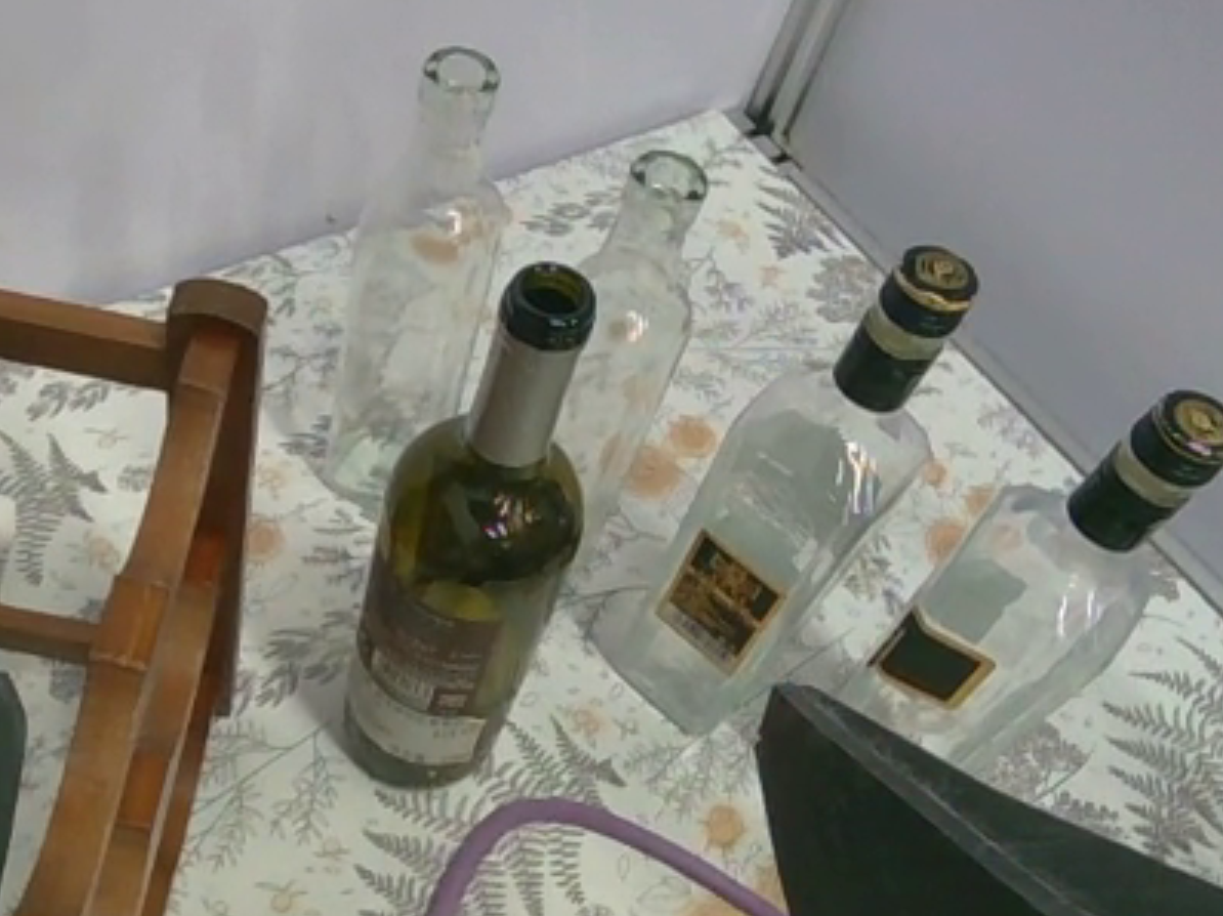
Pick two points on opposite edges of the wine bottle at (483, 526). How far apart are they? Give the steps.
True size ≈ 7.1 cm
Edge pixels: (386, 502), (577, 549)
Apparent size = √((577 - 386)² + (549 - 502)²) = 197 px
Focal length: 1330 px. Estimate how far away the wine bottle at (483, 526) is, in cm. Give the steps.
Distance from the camera = focal length × true size / apparent size = 1330 × 7.1 / 197 = 47.9 cm
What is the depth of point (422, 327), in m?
0.59
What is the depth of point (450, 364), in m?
0.62
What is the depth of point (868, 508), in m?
0.50
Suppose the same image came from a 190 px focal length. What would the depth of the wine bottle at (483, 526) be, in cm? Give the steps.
Distance from the camera = focal length × true size / apparent size = 190 × 7.1 / 197 = 6.8 cm
